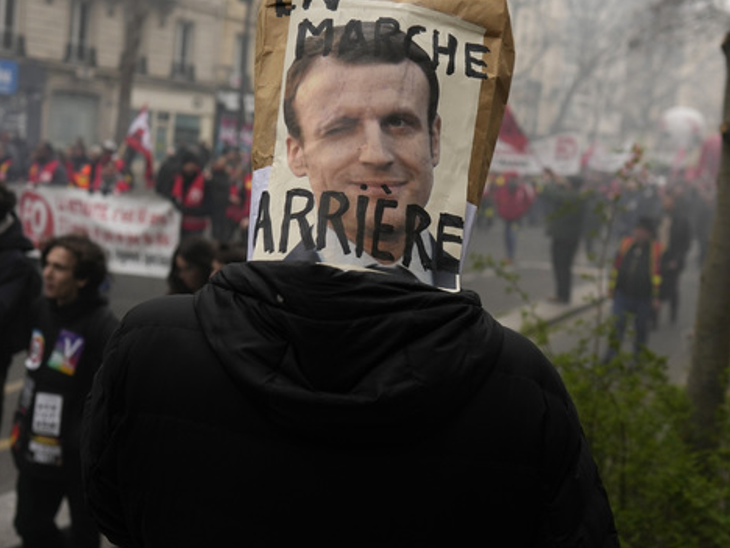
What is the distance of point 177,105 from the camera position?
30.9 meters

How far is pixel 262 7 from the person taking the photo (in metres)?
1.62

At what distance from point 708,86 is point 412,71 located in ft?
220

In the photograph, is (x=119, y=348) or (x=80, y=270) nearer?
(x=119, y=348)

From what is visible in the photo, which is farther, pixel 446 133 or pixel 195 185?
pixel 195 185

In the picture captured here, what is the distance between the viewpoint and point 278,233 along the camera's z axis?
4.99 ft

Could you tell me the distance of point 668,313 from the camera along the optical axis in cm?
1445

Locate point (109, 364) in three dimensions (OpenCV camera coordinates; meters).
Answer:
(-0.41, 0.15, 1.49)

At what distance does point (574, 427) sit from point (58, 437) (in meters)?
2.74

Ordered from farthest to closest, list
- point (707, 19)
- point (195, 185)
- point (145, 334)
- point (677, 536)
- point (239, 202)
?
point (707, 19), point (239, 202), point (195, 185), point (677, 536), point (145, 334)

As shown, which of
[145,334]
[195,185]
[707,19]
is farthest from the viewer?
[707,19]

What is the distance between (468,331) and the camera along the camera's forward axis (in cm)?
137

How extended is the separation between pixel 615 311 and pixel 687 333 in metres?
2.87

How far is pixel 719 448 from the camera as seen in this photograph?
3.17 metres

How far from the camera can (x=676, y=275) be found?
13.2 m

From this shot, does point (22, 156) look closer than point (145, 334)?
No

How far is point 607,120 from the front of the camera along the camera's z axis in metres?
46.9

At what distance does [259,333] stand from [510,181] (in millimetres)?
13747

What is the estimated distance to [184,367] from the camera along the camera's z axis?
1.43 m

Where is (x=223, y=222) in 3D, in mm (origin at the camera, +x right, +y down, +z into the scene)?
(-2025, -740, 13237)

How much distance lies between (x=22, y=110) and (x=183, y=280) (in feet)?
76.6

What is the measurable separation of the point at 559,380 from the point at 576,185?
13882 millimetres

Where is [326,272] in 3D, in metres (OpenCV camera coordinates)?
(-0.06, 0.00, 1.38)
